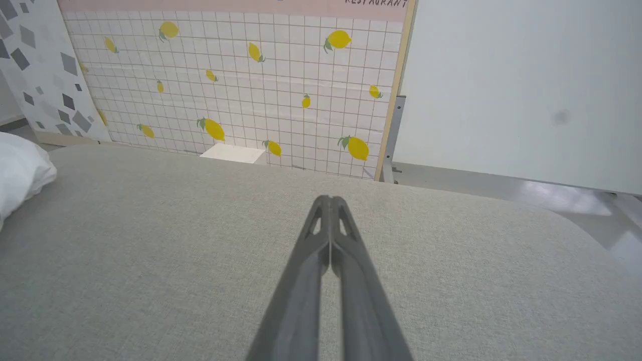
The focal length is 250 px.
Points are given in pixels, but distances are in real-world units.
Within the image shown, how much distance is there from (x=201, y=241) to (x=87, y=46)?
109.4 cm

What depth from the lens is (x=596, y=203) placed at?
0.950 m

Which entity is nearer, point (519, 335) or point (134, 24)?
point (519, 335)

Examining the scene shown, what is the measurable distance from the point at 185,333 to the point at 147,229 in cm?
15.1

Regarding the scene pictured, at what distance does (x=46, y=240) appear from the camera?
0.268m

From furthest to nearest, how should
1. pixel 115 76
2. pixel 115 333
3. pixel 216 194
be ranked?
pixel 115 76
pixel 216 194
pixel 115 333

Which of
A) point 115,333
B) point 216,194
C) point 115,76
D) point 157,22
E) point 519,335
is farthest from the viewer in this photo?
point 115,76

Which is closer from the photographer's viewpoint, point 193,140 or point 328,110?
point 328,110

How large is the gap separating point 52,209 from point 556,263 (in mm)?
659

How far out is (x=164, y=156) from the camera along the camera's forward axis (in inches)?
18.14

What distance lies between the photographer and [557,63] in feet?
2.539

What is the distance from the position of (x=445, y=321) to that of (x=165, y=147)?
1.164 meters

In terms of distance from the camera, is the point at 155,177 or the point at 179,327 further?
the point at 155,177

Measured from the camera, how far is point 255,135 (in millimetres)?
930

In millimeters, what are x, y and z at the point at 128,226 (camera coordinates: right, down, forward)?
(-233, 56, 294)

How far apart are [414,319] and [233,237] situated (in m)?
0.207

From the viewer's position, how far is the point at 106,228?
0.945 feet

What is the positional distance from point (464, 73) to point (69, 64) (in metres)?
1.495

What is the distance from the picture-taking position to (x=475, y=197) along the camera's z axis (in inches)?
16.14

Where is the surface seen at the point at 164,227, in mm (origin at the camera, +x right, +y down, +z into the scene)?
(-189, 57, 294)

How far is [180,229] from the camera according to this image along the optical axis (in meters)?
0.294

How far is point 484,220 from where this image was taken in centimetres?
35.8

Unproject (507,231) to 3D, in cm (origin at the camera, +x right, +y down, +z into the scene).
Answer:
(26.4, 7.2, 34.2)
